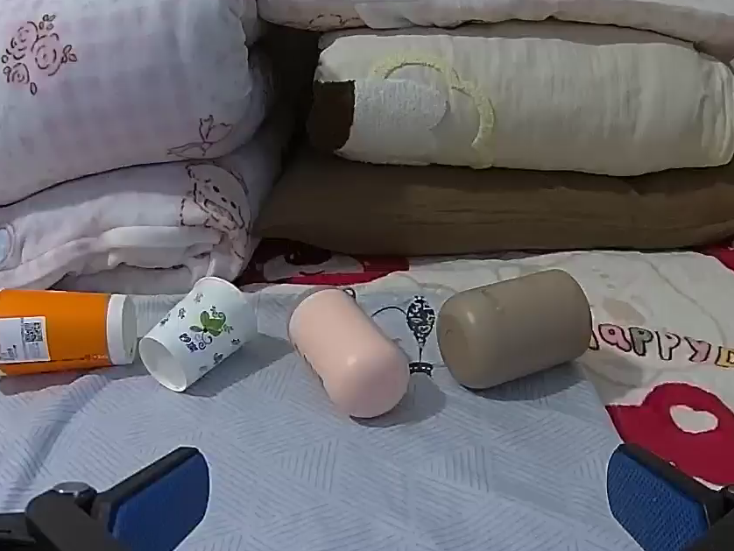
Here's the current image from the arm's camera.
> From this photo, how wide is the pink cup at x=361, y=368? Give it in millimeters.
Approx. 55 mm.
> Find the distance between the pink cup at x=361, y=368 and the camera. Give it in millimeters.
Approx. 455 mm.
